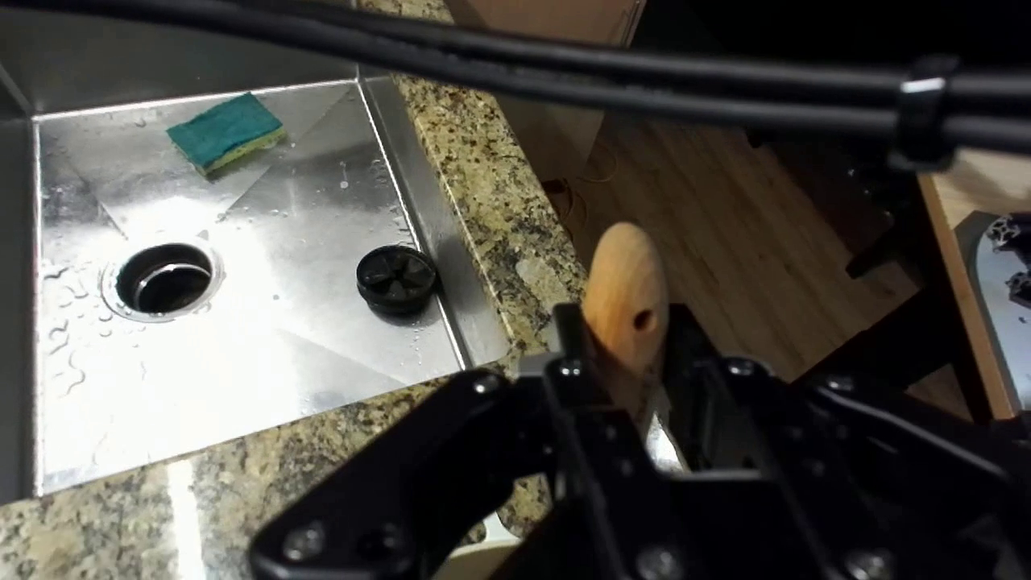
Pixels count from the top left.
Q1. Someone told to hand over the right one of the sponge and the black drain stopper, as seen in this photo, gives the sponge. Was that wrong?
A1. yes

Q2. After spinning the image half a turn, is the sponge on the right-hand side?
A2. yes

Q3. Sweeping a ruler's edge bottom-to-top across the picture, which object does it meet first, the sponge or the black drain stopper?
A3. the black drain stopper

